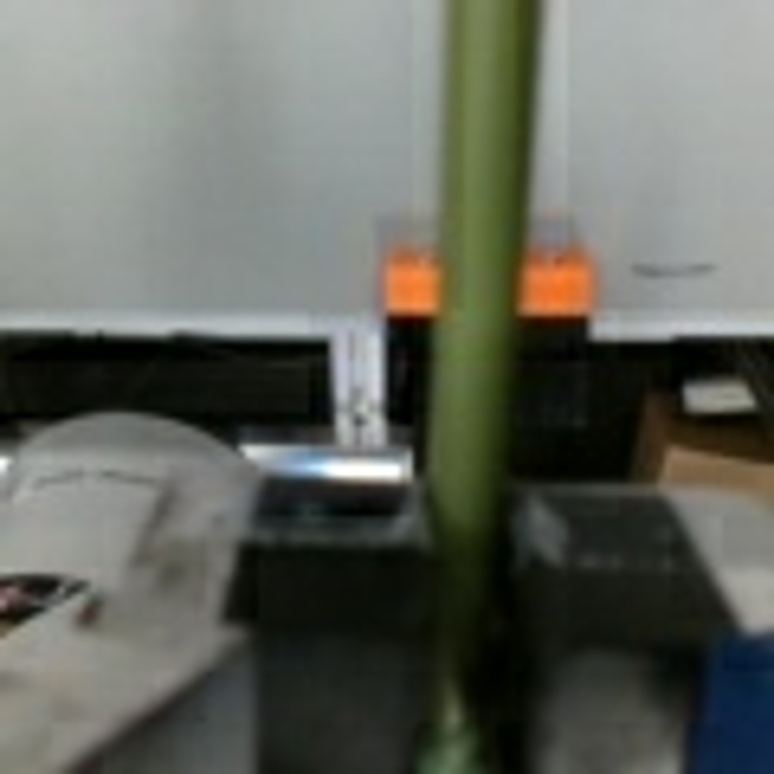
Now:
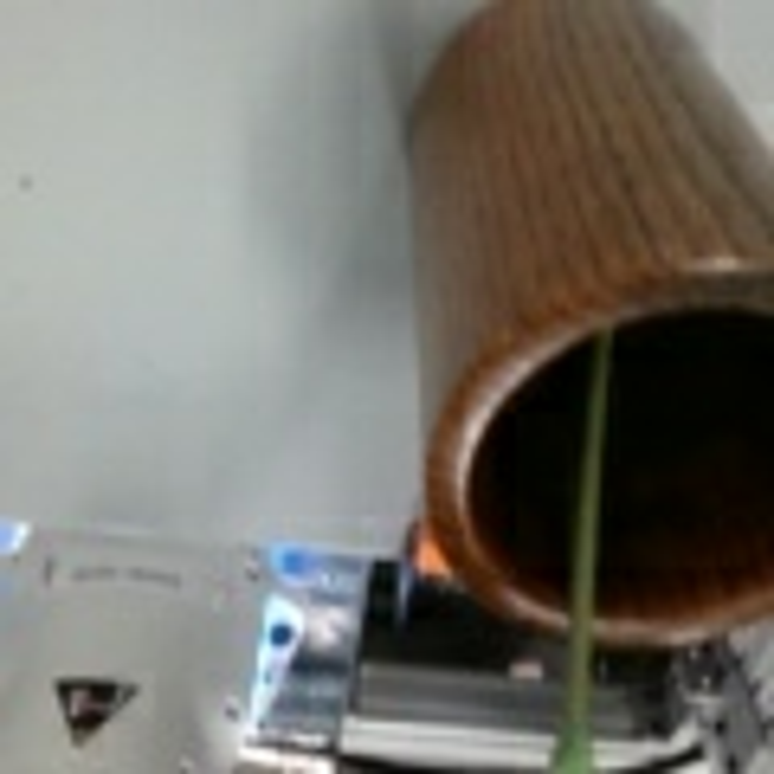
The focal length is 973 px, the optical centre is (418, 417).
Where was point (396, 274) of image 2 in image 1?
out of view
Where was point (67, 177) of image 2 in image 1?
out of view
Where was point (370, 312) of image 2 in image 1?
out of view
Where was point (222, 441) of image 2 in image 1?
[108, 151]
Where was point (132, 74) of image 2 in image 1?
out of view
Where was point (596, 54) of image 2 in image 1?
out of view
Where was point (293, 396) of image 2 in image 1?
[183, 58]
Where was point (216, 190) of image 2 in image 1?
out of view
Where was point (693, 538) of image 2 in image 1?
out of view
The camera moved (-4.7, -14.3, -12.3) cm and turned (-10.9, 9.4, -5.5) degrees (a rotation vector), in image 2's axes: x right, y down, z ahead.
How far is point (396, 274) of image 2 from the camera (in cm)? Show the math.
In image 1: out of view, so can't triangulate
Depth: about 32.1 cm
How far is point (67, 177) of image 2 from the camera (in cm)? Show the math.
In image 1: out of view, so can't triangulate
Depth: about 30.0 cm
